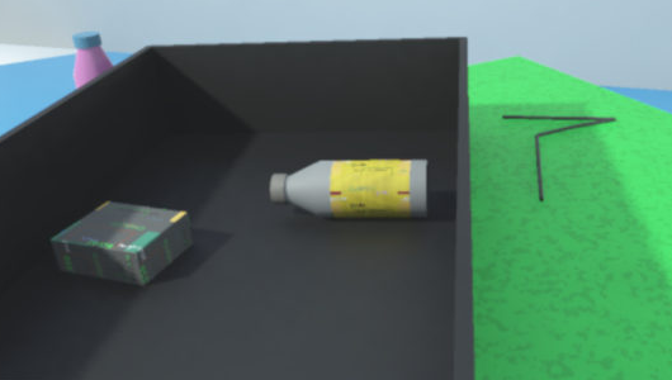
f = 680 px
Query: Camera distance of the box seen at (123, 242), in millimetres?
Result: roughly 592 millimeters
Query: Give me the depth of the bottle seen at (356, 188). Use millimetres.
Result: roughly 629 millimeters
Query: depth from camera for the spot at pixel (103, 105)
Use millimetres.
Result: roughly 752 millimeters
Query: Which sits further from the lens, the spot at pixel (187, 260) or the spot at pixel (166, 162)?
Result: the spot at pixel (166, 162)
